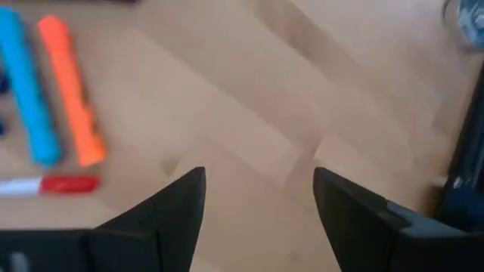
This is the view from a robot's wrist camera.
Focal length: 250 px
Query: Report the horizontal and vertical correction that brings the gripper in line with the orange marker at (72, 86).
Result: 0.146 m to the left; 0.023 m up
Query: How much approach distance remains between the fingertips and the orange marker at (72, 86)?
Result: about 0.099 m
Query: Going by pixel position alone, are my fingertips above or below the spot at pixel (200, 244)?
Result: above
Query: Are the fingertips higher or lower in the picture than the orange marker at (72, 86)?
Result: lower
